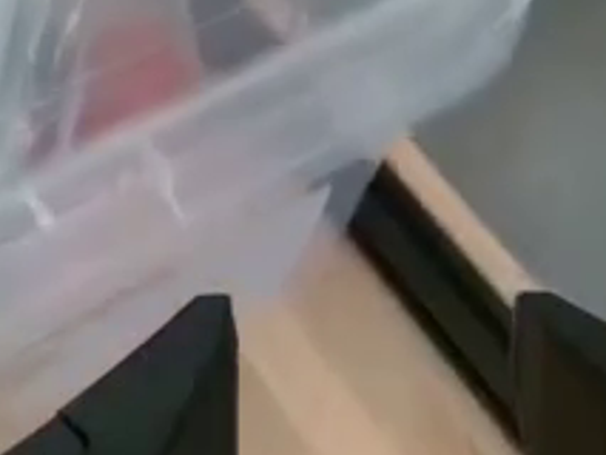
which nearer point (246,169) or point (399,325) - Point (246,169)
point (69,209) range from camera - 13.2 cm
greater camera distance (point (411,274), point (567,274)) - Point (567,274)
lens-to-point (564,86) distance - 144.8 cm
